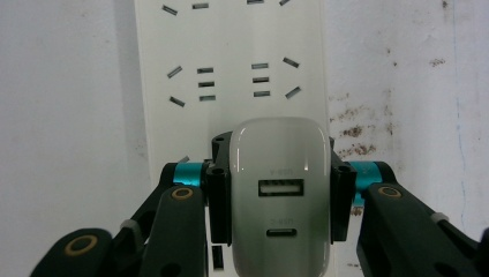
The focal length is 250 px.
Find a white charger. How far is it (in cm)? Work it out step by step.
Pixel: (279, 147)
Edge pixels: (232, 197), (329, 197)
Size in pixels = 329 - 232 = 97 px
True size ≈ 3.1 cm
Distance = focal length · true size / size in pixels = 250 · 3.1 / 97 = 8.0 cm
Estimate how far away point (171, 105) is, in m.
0.12
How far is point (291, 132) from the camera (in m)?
0.08
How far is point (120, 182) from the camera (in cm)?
14.9
